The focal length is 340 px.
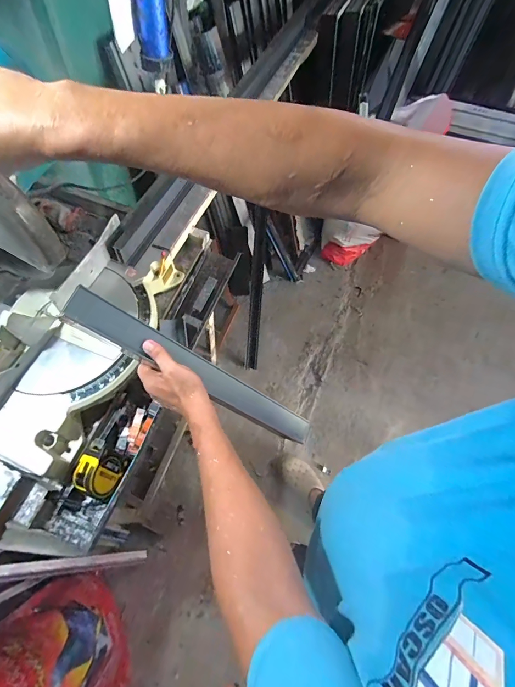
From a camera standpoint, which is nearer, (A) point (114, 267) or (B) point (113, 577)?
(A) point (114, 267)

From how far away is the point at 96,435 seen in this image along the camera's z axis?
2.051 ft

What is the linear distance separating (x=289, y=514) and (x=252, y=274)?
981mm

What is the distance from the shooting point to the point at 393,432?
4.883ft

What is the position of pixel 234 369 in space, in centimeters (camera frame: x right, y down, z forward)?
(-11.3, 10.1, 157.4)

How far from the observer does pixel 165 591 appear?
1.242 meters

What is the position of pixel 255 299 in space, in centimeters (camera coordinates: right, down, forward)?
(-2.0, -23.6, 168.5)

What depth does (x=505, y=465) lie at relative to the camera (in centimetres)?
25.6

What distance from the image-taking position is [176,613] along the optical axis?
1.236 meters

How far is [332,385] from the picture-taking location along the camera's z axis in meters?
1.610

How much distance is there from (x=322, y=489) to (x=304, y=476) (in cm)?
7.3

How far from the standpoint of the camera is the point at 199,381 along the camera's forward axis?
1.650 ft

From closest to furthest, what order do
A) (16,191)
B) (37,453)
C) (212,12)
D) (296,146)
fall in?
(296,146), (16,191), (37,453), (212,12)

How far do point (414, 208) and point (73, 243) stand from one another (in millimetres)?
796

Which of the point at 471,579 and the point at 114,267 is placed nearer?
the point at 471,579

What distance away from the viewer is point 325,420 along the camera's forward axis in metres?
1.500

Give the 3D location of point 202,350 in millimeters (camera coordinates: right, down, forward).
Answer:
(-225, 12, 1362)

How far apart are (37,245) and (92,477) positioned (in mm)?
376

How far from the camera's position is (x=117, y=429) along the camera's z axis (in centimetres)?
65.5

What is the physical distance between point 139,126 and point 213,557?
38.9cm

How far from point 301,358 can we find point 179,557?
0.887 meters

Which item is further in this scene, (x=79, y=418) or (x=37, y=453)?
(x=79, y=418)

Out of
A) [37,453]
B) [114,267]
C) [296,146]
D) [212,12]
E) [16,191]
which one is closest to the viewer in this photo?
[296,146]
